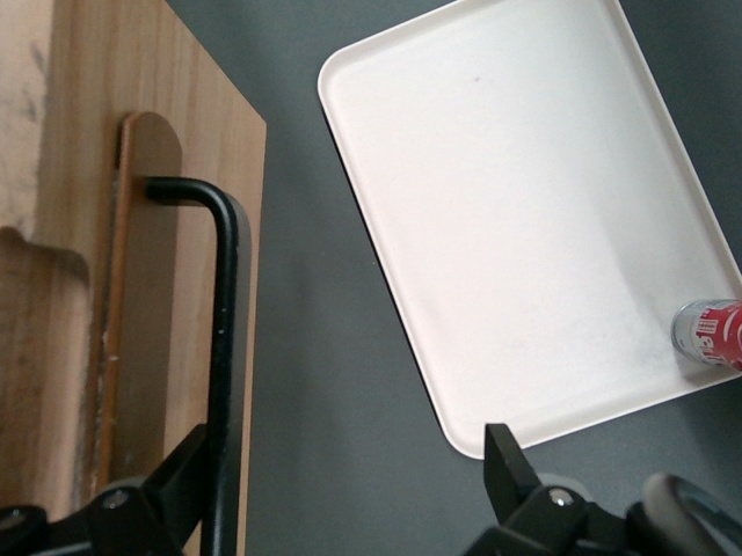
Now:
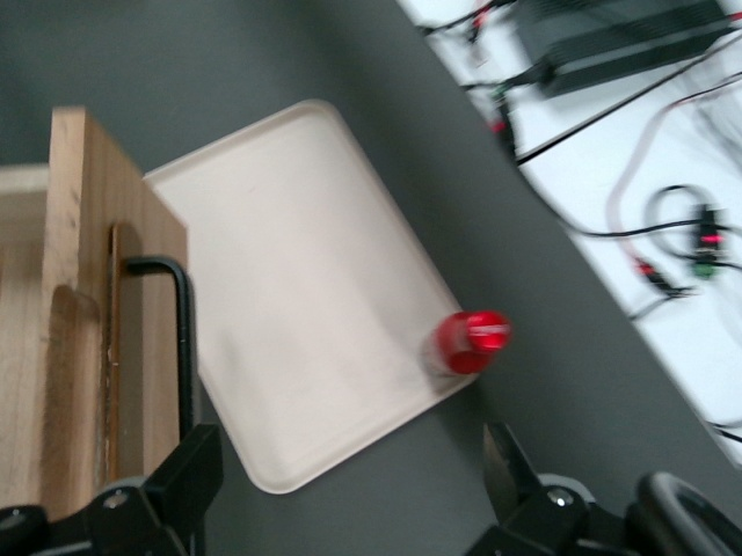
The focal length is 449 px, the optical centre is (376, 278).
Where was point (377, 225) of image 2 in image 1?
[641, 146]
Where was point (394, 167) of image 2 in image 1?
[680, 64]
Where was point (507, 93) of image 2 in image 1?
out of view
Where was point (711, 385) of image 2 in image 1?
out of view
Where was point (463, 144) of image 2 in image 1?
out of view
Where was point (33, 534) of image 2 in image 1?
on the gripper
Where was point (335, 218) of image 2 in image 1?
[584, 130]
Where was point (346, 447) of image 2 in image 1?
[559, 422]
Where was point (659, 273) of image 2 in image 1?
out of view
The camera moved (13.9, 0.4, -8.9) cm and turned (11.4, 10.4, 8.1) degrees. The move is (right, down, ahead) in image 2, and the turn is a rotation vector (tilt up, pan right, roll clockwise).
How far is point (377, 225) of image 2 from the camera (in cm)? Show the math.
Match in image 1: (641, 146)
Lens distortion: small
Without the rotation = (641, 146) rotated by (-11.4, -10.4, -8.1) degrees = (520, 219)
Disparity in x = 520 - 377 = 143 px
Pixels from centre = 520 - 376 = 144 px
Depth = (focal length × move right - pixels from centre × move ahead) / disparity = (449 × 13.9 - 144 × (-8.9)) / 143 = (6241.1 - (-1281.6)) / 143 = 7522.7 / 143 = 52.6 cm
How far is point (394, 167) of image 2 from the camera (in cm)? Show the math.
Match in image 1: (680, 64)
Lens distortion: small
Without the rotation = (680, 64) rotated by (-11.4, -10.4, -8.1) degrees = (535, 150)
Disparity in x = 535 - 394 = 141 px
Pixels from centre = 535 - 376 = 159 px
Depth = (focal length × move right - pixels from centre × move ahead) / disparity = (449 × 13.9 - 159 × (-8.9)) / 141 = (6241.1 - (-1415.1)) / 141 = 7656.2 / 141 = 54.3 cm
